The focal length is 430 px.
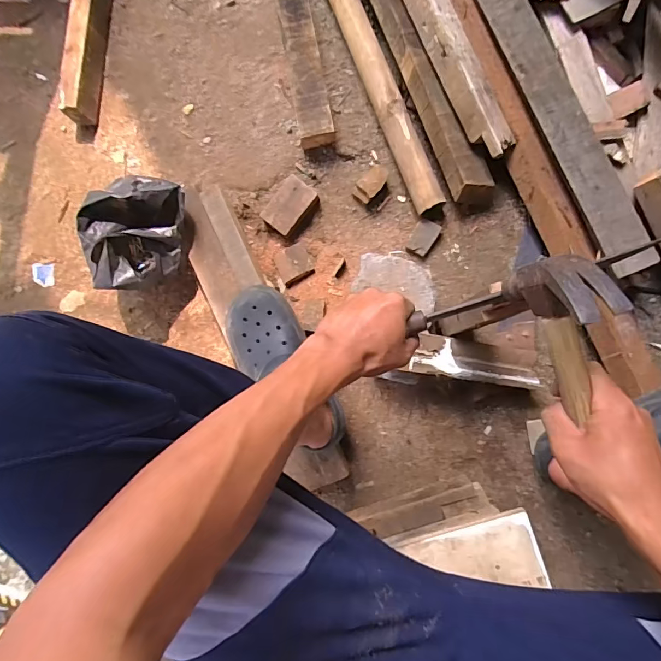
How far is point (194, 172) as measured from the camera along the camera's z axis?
0.805m

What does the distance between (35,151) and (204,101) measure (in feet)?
1.177

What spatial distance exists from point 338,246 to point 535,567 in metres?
0.563

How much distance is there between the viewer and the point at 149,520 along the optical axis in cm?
22.1

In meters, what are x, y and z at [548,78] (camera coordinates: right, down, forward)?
(0.338, -0.390, 0.671)

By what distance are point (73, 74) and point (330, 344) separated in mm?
757

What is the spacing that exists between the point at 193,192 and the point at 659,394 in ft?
2.652

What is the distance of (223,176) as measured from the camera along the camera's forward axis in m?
0.806

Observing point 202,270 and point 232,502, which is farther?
point 202,270

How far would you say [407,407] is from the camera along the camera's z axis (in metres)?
0.761

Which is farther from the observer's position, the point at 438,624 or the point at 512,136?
the point at 512,136

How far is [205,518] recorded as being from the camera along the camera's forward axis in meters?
0.238

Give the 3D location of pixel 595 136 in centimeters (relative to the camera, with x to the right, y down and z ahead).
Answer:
(40.4, -29.5, 66.0)

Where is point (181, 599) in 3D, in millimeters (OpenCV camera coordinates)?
(-77, 139, 224)

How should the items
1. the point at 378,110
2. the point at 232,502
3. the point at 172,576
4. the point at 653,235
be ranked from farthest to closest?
the point at 378,110, the point at 653,235, the point at 232,502, the point at 172,576

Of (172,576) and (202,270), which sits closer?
(172,576)

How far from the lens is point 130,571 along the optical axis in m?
0.203

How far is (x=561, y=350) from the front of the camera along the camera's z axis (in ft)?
1.158

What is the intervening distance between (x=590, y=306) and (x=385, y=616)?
0.914 feet

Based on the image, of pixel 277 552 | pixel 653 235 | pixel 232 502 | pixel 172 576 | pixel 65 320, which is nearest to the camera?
pixel 172 576

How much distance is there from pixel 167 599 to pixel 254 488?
0.074m

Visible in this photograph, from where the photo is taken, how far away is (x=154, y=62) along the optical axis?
2.696 feet

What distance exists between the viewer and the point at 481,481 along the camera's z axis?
740 millimetres
